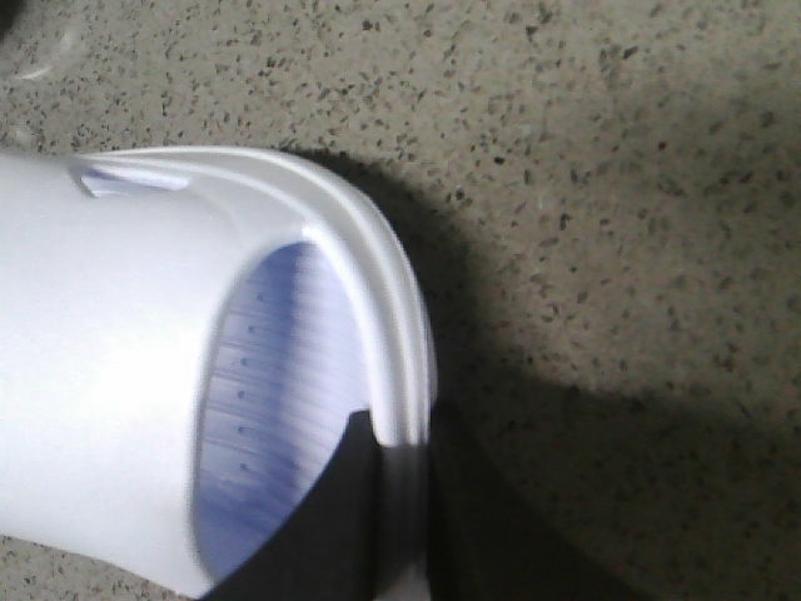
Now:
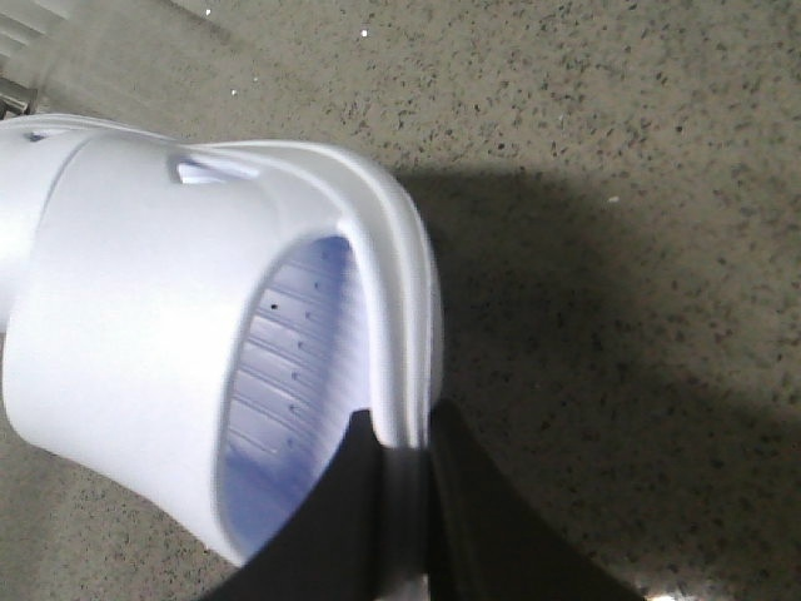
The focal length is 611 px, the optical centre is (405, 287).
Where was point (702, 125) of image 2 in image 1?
out of view
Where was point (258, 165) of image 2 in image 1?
moved
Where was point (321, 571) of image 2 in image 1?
on the gripper
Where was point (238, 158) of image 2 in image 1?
moved
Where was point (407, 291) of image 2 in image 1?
moved
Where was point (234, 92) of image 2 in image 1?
out of view
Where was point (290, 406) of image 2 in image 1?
moved
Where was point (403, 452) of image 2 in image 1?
on the gripper
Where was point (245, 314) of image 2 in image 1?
moved
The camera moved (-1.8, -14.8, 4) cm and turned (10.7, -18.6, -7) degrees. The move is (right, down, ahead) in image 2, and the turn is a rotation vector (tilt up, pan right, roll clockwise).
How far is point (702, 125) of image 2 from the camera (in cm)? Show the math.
In image 1: out of view, so can't triangulate
Depth ≈ 17.6 cm
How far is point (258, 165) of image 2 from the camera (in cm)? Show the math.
In image 1: it moved, so can't triangulate
Depth ≈ 14.4 cm
